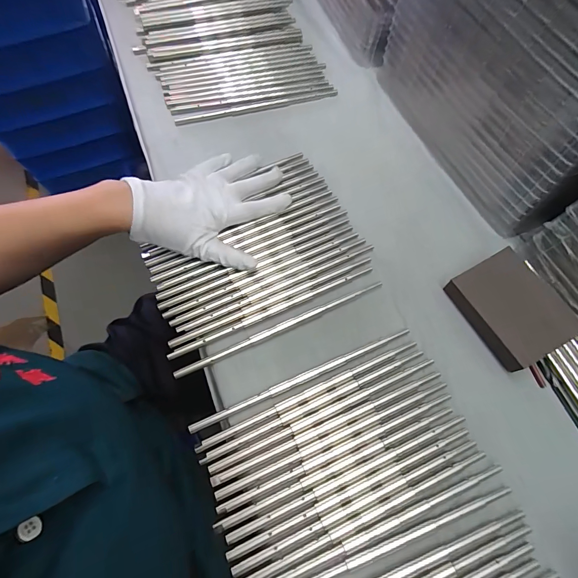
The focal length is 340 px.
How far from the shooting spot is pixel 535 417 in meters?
0.300

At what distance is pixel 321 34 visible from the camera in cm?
49.9

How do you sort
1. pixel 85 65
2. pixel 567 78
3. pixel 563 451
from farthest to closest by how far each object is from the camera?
pixel 85 65
pixel 563 451
pixel 567 78

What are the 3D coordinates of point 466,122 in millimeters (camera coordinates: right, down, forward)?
(189, -178, 364)

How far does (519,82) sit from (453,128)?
0.089 m

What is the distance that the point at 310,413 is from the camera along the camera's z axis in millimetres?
291

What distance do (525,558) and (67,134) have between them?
1397mm

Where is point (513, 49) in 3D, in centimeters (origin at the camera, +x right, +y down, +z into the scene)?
(19.1, -20.5, 29.1)

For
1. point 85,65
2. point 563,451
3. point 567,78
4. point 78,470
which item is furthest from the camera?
point 85,65

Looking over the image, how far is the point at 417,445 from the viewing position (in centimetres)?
28.2

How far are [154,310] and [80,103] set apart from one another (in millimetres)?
883

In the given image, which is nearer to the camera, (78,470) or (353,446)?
(78,470)

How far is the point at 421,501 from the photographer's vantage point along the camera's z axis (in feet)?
0.877

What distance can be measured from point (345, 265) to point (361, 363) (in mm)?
101

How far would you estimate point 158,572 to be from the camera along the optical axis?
0.202 metres

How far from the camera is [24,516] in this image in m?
0.157

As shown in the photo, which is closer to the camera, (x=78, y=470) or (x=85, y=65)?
(x=78, y=470)

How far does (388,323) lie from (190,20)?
515mm

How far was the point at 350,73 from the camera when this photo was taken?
1.517 feet

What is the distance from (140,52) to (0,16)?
2.056ft

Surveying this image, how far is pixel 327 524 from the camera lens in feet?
0.850

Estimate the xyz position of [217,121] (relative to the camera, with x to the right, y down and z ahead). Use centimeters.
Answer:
(-9.1, -21.3, 43.3)
